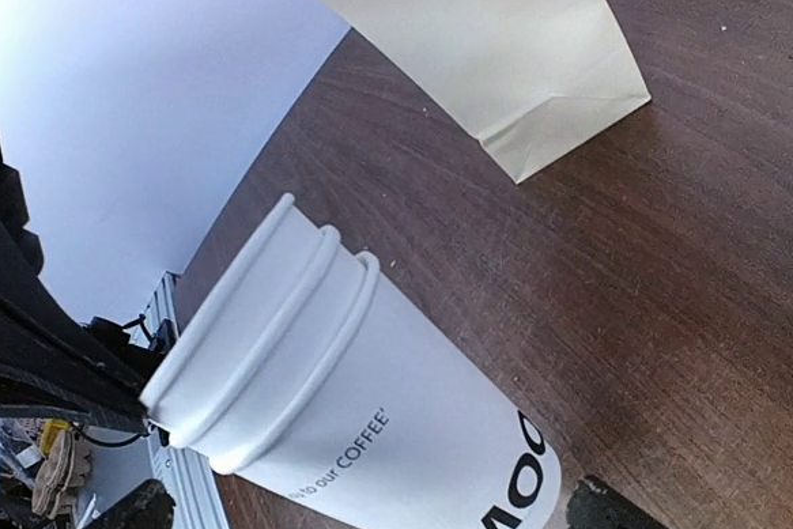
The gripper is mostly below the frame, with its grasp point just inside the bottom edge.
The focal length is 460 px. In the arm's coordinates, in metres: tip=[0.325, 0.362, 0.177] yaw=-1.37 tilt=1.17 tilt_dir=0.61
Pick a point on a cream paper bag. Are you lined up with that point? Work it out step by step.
Cream paper bag: pixel (503, 31)
Going straight down, the gripper lands at: (511, 513)
Offset right in the picture ≈ 0.052 m
Offset up in the picture ≈ 0.210 m
Picture right, in the arm's axes = (cos(yaw), sin(yaw)) = (cos(-1.37), sin(-1.37)) = (0.199, -0.980)
Picture up, in the arm's axes = (-sin(yaw), cos(yaw)) = (0.980, 0.199)
Move = offset right × picture right + offset up × picture up = 0.052 × (0.199, -0.980) + 0.210 × (0.980, 0.199) = (0.216, -0.009) m
New position = tip + move = (0.325, 0.362) + (0.216, -0.009) = (0.541, 0.353) m
Length of the move = √(0.216² + (-0.009)²) = 0.216 m
Lined up (within 0.02 m)? 0.216 ≥ 0.02, so no
